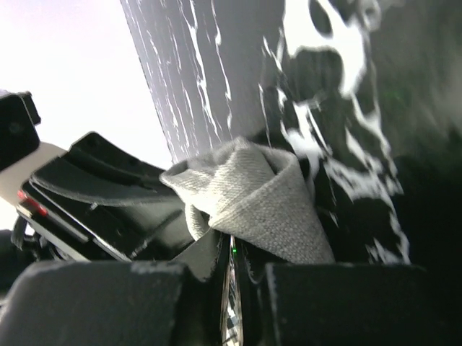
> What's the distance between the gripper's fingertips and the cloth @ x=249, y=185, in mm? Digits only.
55
